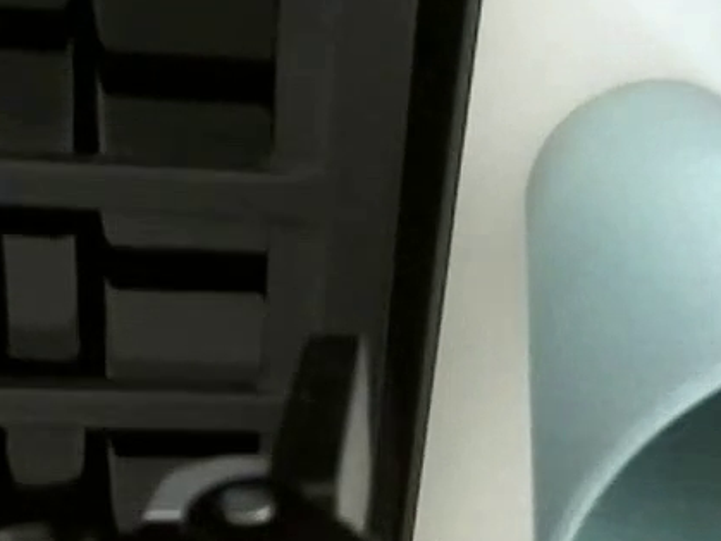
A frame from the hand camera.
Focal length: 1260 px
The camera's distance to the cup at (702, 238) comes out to 20.3 centimeters.
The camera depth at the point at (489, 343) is 33.0 centimeters.
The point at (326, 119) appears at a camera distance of 24.2 centimeters.
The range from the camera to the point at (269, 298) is 26.5 centimeters.
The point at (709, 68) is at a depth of 29.0 centimeters.
